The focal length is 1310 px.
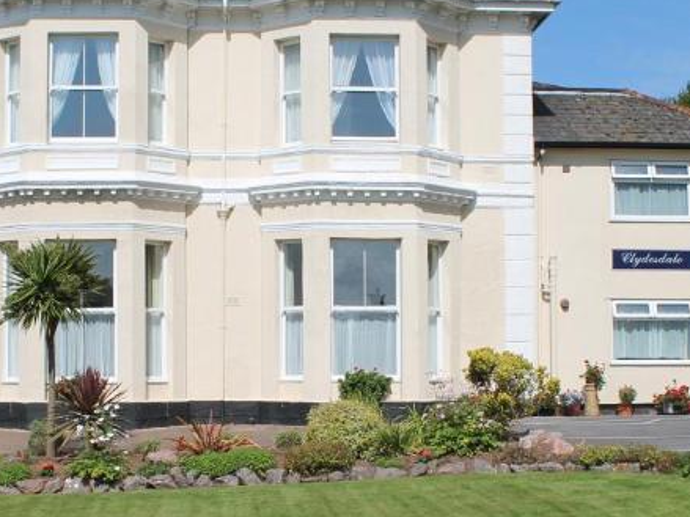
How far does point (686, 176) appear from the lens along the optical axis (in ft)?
91.7

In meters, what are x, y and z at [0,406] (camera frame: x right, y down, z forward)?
(-6.46, 2.77, 24.20)

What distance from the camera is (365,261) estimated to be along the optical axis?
24573mm

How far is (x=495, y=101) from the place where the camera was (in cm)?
2651

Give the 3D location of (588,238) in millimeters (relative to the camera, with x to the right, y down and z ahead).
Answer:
(5020, -410, 27330)

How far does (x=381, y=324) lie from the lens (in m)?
24.5

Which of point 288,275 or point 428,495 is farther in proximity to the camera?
point 288,275

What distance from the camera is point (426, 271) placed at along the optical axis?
2482 cm

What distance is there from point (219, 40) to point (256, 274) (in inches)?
183

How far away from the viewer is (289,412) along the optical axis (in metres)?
24.3

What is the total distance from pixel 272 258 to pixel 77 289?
650cm

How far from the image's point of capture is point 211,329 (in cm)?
2486

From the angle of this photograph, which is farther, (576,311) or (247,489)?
(576,311)

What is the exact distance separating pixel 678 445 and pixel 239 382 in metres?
8.65

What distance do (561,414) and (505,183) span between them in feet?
15.7

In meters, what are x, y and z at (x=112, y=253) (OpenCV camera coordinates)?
(-4.28, -0.09, 23.95)

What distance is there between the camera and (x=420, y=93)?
82.1 feet

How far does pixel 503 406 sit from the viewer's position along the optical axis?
23.0m

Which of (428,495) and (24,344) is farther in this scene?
(24,344)

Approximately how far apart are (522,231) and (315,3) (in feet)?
20.0

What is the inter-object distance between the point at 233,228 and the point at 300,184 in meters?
1.75
